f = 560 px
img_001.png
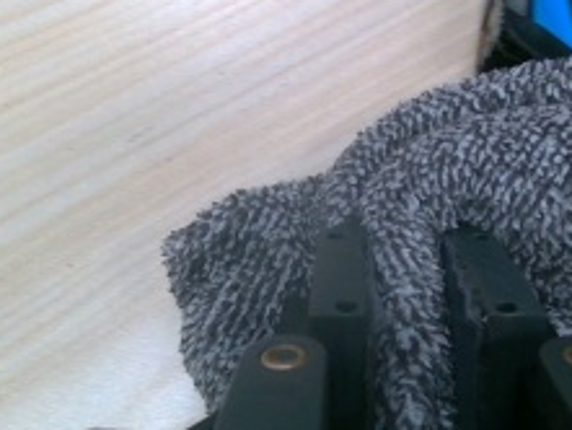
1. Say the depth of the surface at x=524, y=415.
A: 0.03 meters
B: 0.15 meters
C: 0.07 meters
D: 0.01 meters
C
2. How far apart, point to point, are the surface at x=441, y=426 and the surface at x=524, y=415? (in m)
0.01 meters
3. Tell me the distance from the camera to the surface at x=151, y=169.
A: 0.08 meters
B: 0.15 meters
B
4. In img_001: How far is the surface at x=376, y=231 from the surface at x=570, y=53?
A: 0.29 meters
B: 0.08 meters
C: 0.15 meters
B
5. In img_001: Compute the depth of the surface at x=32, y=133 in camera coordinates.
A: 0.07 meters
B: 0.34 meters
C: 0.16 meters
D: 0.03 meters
C
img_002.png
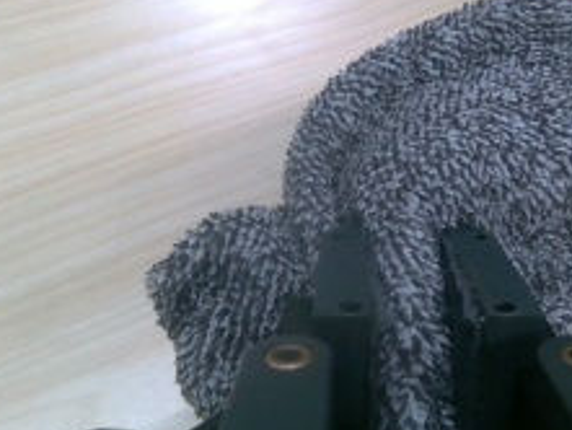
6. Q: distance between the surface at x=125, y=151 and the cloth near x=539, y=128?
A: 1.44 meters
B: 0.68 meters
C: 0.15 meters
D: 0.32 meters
C
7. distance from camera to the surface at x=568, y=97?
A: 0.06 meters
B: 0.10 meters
B
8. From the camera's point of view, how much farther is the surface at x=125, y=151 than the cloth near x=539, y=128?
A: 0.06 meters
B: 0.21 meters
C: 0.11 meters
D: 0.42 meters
C
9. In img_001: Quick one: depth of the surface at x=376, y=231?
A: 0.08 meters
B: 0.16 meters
A
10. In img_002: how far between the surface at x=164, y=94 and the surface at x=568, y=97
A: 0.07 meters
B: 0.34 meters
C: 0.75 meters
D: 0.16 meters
D
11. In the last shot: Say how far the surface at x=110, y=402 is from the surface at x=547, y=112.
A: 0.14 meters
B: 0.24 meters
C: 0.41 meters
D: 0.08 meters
A
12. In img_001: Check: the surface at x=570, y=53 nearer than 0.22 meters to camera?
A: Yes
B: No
A
